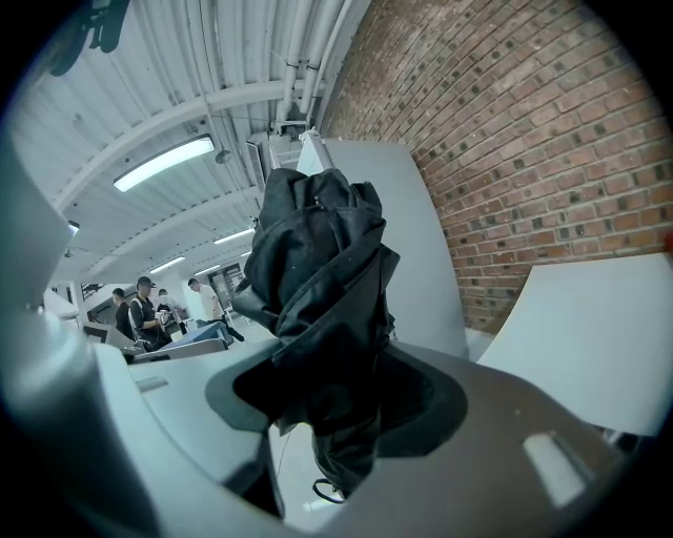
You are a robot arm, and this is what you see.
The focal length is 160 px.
Prompt: Find out if the point at (243, 251) is farther than 100 in from the camera
Answer yes or no.
Response: Yes

Prompt: distance from camera to the point at (296, 221)? Use a full sentence.
Response: The distance from the camera to the point at (296, 221) is 3.3 in.

Prompt: distance camera the point at (237, 137)
Use a full sentence.
Response: The point at (237, 137) sits 60.2 in from the camera.

Prompt: I need to know if the point at (280, 225) is closer than 5 in to the camera. Answer yes or no.
Response: Yes

